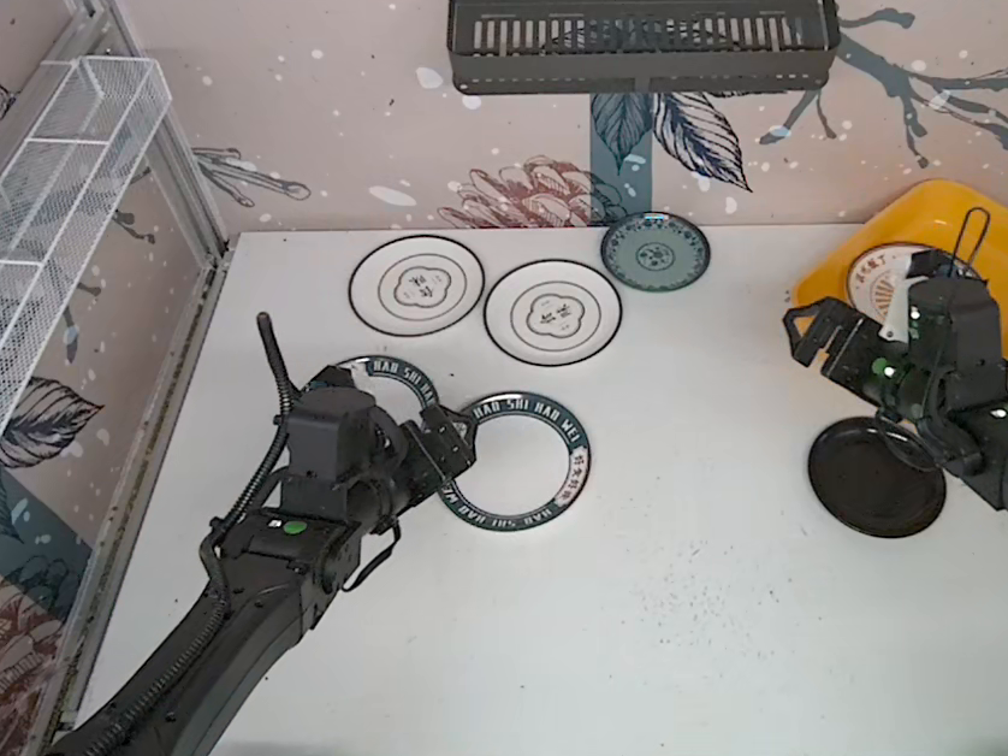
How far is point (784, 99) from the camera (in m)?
1.117
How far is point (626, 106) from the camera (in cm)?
112.2
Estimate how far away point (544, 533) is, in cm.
92.2
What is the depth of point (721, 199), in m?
1.233
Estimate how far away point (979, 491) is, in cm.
63.1
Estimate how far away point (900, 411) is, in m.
0.729
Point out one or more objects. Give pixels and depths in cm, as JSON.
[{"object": "black round plate", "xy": [870, 472], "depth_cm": 96.8}, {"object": "small teal patterned plate", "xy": [647, 250], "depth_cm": 121.2}, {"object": "white plate black rings", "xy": [401, 285], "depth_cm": 117.1}, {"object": "black hanging wire basket", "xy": [514, 29], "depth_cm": 95.2}]
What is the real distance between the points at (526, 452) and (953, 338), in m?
0.506
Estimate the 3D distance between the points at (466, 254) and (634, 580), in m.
0.503
